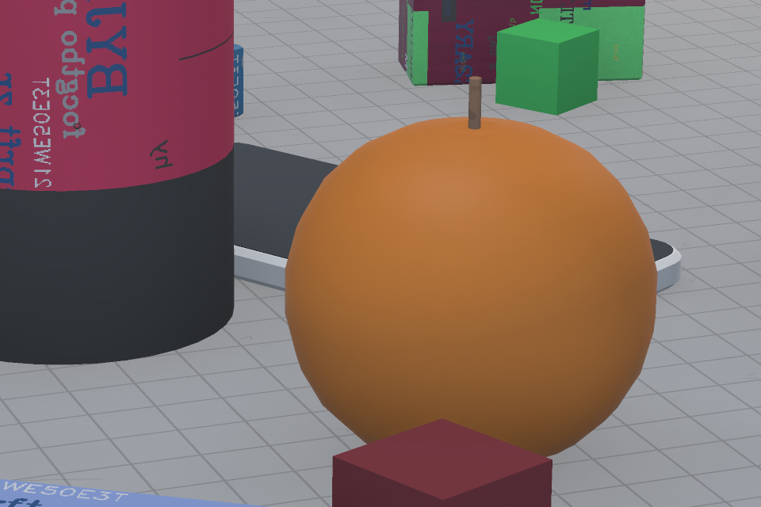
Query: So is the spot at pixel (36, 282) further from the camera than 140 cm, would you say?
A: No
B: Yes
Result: A: No
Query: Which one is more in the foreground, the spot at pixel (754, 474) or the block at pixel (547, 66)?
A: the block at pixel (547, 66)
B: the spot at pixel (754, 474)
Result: B: the spot at pixel (754, 474)
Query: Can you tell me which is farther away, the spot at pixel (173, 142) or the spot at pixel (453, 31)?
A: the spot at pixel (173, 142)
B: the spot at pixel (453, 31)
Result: B: the spot at pixel (453, 31)
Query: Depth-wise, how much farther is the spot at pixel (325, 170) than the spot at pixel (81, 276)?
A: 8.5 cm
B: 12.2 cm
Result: B: 12.2 cm
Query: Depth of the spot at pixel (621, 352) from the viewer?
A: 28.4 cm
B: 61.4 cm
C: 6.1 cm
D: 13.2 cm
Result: B: 61.4 cm
